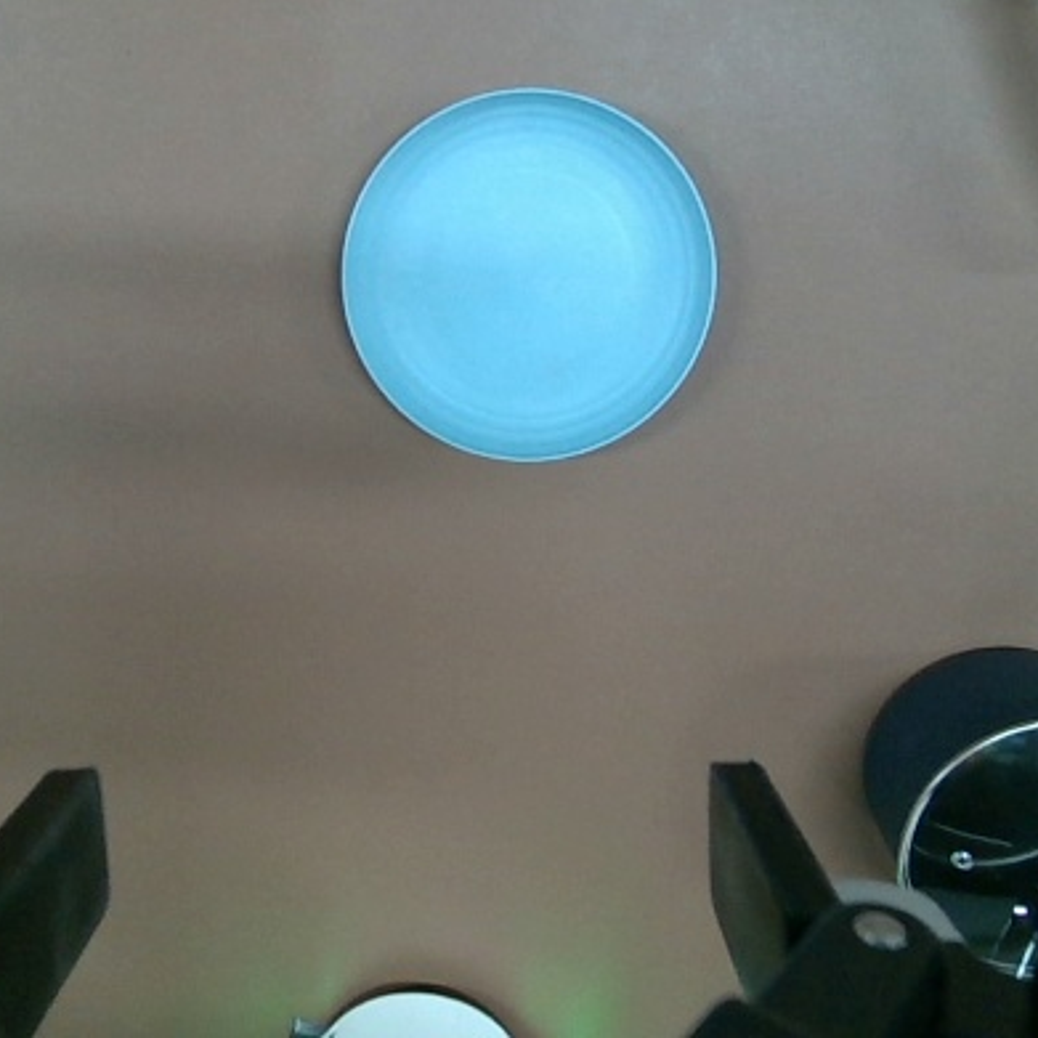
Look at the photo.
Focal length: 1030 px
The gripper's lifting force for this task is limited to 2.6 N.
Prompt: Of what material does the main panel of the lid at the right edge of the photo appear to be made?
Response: The main panel of the lid appears to be made of glass.

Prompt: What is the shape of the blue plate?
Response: Round, like a disc

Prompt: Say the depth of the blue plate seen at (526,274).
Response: Somewhere near 56.4 cm.

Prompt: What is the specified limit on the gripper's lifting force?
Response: The lifting force is limited to 2.6 N.

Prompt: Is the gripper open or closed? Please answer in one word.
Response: Open

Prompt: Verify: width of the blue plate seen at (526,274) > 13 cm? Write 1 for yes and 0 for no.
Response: 1

